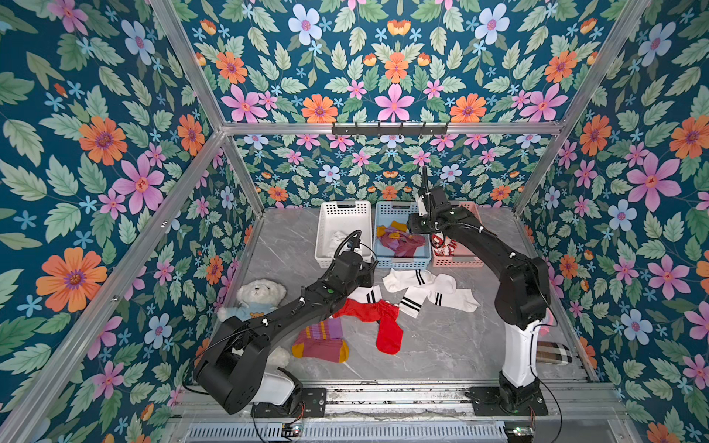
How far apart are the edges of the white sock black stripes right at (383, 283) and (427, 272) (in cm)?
16.8
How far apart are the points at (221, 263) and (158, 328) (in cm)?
32.0
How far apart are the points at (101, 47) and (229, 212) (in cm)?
57.4
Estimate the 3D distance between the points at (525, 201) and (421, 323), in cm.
74.2
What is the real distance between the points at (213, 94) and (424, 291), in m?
0.96
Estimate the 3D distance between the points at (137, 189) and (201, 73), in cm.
42.1
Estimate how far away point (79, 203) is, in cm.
52.0
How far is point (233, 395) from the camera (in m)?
0.42
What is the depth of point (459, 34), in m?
0.74
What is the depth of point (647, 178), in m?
0.68
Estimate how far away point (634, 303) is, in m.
0.72
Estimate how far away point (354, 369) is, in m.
0.81
